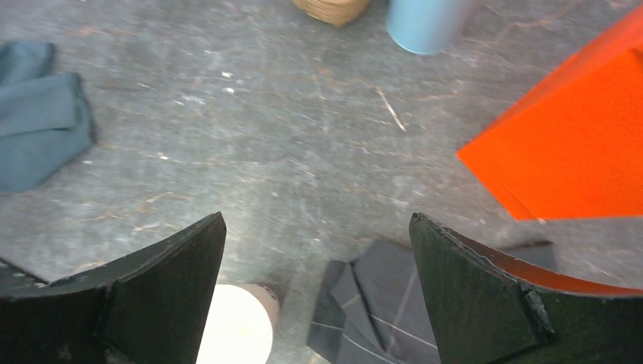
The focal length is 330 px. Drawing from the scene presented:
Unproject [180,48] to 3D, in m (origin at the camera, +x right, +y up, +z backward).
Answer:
(-0.201, 0.194, -0.469)

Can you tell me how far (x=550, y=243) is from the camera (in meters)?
0.373

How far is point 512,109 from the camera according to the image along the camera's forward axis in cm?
35.2

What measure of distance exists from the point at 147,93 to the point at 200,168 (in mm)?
138

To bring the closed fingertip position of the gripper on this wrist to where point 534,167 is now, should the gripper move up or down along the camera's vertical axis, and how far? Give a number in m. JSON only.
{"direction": "up", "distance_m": 0.032}

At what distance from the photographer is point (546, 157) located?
28.0cm

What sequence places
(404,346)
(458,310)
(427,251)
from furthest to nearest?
(404,346), (427,251), (458,310)

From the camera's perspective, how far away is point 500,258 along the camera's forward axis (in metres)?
0.092

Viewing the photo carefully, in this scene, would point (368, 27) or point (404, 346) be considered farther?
point (368, 27)

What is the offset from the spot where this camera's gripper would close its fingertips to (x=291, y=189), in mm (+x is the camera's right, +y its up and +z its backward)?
(-35, 8, -277)

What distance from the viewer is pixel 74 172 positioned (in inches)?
17.69

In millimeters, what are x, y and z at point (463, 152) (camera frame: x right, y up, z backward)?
(177, 38, -401)

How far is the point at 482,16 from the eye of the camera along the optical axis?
1.468 feet

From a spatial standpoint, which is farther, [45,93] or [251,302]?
[45,93]

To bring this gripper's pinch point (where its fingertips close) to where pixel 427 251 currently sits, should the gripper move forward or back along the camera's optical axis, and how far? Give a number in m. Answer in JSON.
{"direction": "back", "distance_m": 0.023}

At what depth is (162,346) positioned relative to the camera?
0.091m

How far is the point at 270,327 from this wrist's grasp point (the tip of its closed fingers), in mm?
189

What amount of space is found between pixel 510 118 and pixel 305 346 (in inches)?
13.14

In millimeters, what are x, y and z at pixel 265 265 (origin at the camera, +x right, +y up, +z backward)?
(-68, -103, -413)

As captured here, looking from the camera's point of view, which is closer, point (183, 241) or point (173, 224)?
point (183, 241)

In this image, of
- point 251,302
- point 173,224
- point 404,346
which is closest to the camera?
point 251,302

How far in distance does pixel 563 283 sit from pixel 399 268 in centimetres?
30.0

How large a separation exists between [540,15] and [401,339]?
0.459 m

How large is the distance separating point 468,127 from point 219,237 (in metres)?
0.380

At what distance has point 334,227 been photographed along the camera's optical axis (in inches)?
16.33

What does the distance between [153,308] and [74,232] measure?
453 mm

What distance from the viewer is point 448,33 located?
1.328 feet
